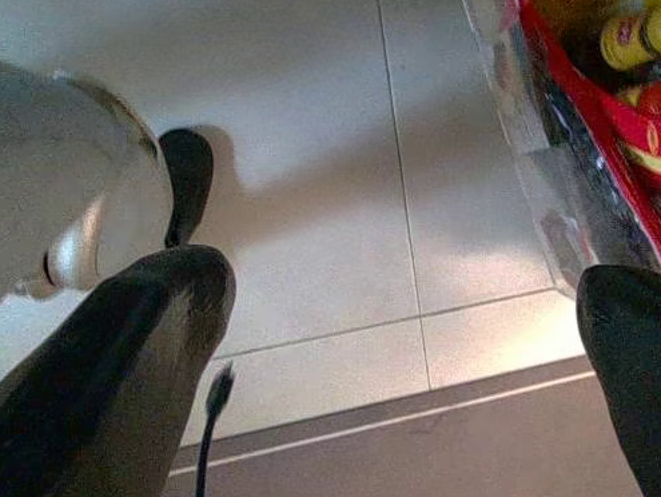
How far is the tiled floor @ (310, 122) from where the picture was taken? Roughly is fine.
The depth is 24 in.
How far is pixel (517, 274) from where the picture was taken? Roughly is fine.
The depth is 28 in.
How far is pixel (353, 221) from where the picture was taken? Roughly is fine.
The depth is 26 in.
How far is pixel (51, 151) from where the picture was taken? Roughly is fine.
The depth is 7 in.
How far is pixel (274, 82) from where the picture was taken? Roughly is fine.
The depth is 24 in.
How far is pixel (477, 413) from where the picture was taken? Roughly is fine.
The depth is 29 in.
